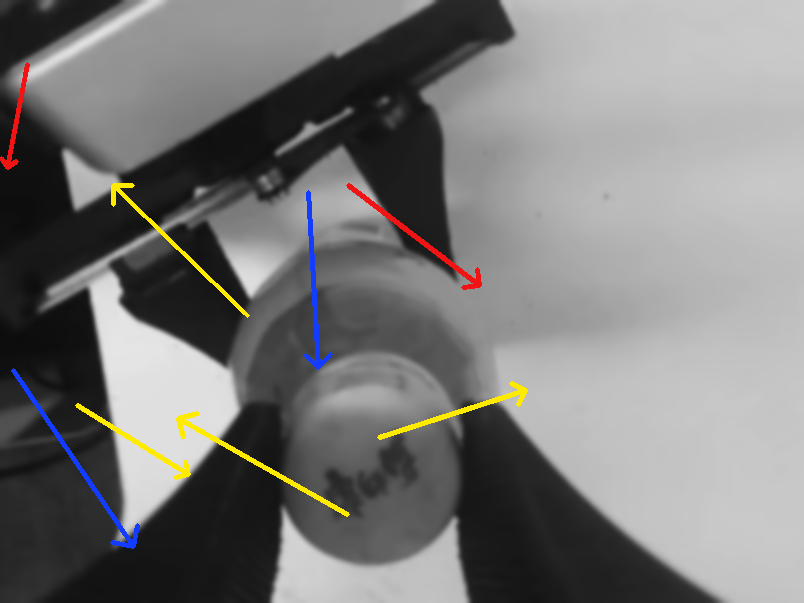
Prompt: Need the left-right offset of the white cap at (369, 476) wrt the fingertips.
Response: Left: 0.001 m

